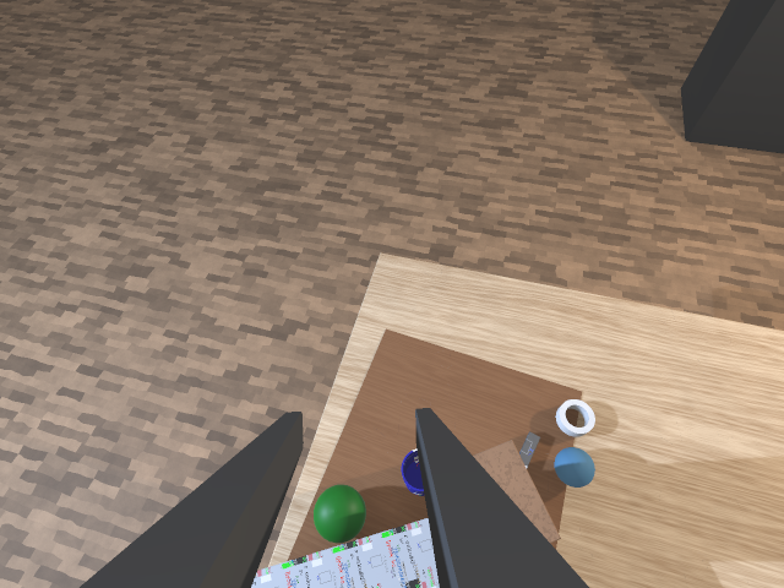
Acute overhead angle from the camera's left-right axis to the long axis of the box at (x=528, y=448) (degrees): 58
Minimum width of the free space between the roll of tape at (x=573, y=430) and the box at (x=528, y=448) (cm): 3.6
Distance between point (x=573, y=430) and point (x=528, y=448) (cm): 6.9
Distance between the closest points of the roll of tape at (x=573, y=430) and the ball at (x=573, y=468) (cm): 2.2
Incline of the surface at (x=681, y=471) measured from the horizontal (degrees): 0
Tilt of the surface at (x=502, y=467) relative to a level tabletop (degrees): 0
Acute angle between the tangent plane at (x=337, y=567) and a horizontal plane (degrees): 0
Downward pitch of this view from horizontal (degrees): 59
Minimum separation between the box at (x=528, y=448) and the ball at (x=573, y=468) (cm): 2.7
